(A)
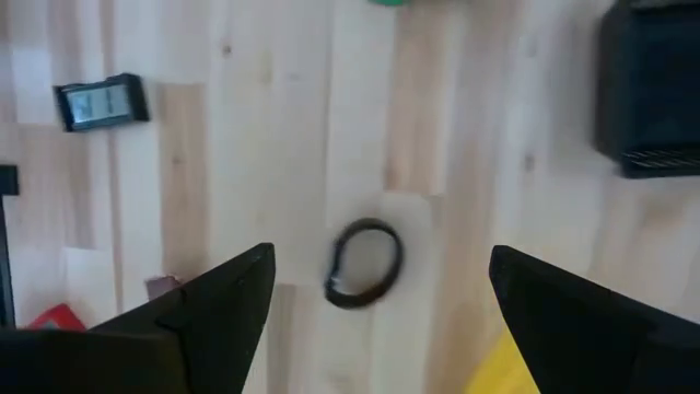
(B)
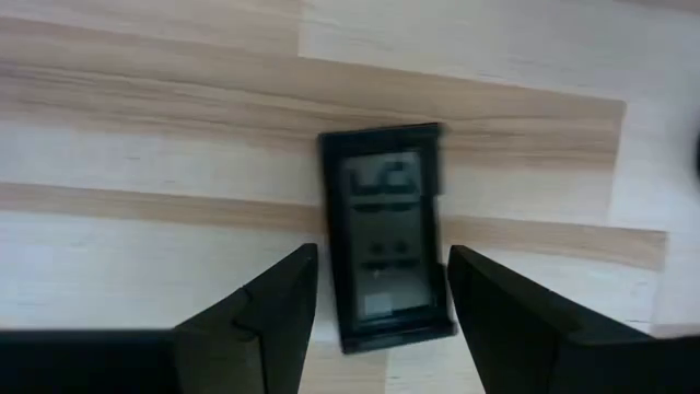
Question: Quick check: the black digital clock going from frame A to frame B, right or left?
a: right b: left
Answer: a

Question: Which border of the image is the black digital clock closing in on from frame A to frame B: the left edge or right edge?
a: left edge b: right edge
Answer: b

